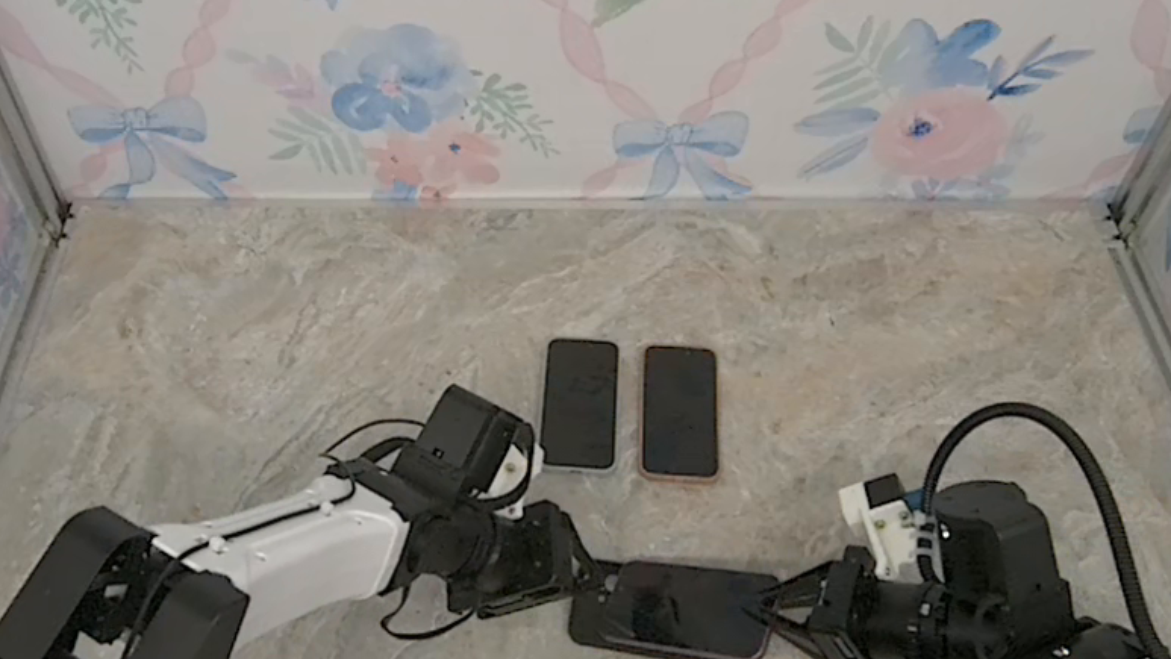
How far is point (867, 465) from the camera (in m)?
1.041
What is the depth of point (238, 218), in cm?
122.8
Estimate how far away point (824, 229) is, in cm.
122.3
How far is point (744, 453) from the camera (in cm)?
104.2
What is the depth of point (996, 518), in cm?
68.6
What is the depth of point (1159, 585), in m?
0.962
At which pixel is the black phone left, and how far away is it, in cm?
(579, 399), 107.1 cm
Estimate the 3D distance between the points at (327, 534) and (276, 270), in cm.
61.9
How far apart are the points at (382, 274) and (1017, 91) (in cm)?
67.8
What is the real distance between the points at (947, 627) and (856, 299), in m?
0.491
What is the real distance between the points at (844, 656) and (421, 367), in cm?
49.6
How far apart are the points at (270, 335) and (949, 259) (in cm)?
71.1
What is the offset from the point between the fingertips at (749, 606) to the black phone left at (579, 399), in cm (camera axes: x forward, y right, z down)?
22.3, -11.7, -14.1
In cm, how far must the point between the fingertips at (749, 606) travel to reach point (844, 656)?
9.4
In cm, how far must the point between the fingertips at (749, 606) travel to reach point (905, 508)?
13.6
